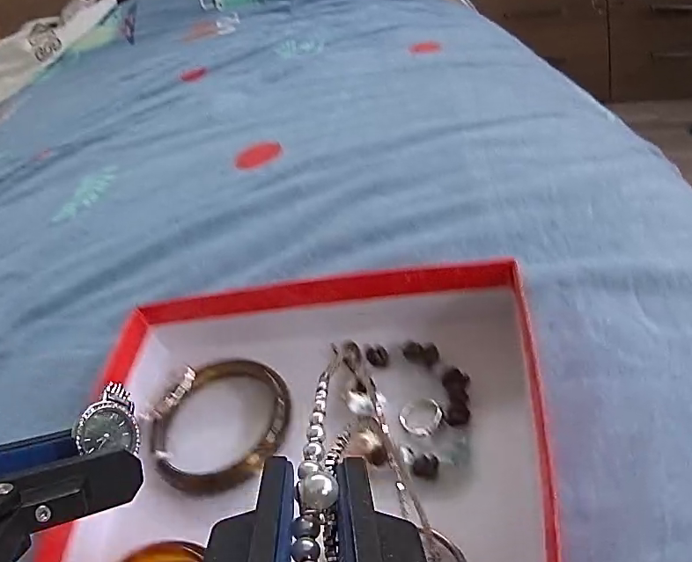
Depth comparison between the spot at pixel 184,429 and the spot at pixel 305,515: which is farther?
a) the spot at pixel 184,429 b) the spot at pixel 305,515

a

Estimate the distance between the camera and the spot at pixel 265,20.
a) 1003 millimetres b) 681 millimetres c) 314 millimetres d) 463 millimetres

a

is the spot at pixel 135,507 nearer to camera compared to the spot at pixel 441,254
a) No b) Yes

b

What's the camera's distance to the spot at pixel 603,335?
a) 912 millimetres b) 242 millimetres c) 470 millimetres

b

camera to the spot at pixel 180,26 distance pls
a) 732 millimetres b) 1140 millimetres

b

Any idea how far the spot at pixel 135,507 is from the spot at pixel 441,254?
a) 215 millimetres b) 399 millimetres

a

